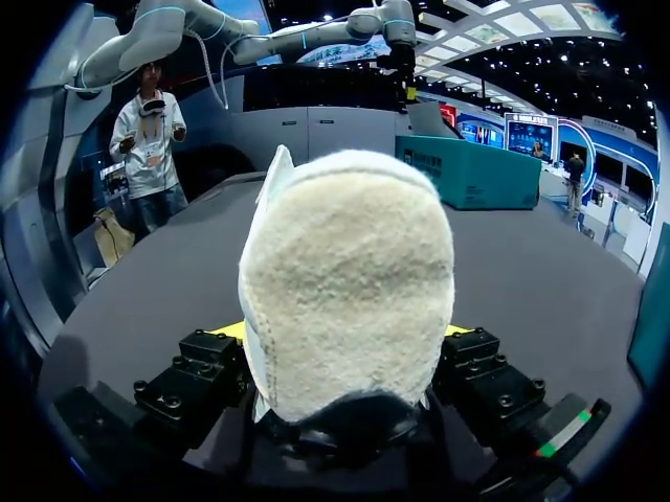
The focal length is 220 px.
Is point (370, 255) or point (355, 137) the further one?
point (355, 137)

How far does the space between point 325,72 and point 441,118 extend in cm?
219.1

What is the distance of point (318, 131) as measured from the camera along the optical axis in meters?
2.27

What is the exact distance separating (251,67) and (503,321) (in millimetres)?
3017

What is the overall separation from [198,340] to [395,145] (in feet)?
2.40

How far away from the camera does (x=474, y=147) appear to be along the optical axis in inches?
13.31

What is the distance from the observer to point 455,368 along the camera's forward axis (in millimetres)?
63

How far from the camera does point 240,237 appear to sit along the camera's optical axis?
0.29 meters

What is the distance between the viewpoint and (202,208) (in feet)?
1.44

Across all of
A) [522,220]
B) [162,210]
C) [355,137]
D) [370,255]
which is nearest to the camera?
[370,255]

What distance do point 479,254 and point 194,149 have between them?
2856mm

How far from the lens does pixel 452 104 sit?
3.93 m

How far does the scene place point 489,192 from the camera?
0.39m

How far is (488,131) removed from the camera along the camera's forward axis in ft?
13.53

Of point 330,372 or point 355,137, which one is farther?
point 355,137

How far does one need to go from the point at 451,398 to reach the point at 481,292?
14.9 cm

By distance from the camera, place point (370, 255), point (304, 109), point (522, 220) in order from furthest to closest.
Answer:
point (304, 109), point (522, 220), point (370, 255)

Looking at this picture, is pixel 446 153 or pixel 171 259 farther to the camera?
pixel 446 153

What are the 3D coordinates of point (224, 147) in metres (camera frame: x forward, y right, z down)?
(2.143, -1.321, -1.071)

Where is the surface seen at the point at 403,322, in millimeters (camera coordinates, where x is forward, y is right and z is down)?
(54, 17, 21)

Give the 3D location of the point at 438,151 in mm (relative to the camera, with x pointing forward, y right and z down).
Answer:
(430, 218, -200)

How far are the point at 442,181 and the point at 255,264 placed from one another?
0.48 meters

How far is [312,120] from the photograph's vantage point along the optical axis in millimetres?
2213
